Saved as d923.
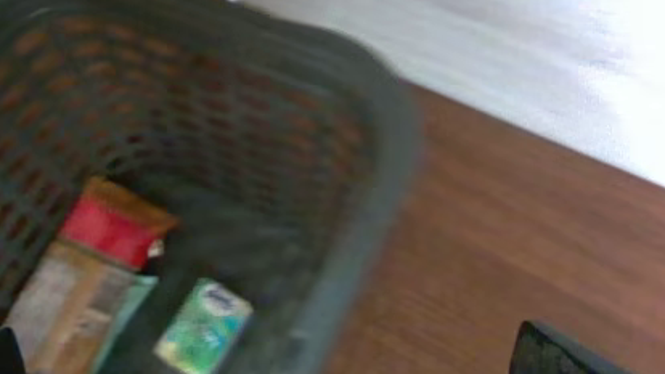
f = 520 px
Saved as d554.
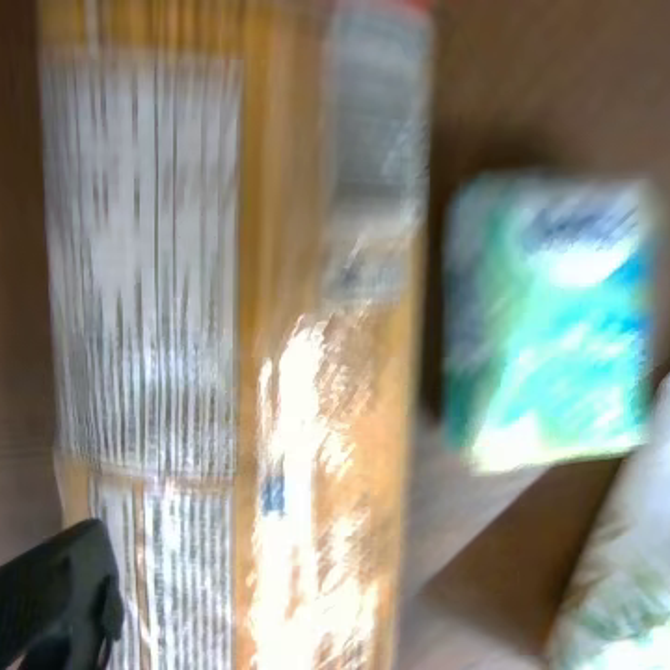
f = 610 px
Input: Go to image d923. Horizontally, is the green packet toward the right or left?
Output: left
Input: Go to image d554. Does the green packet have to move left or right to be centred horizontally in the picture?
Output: left
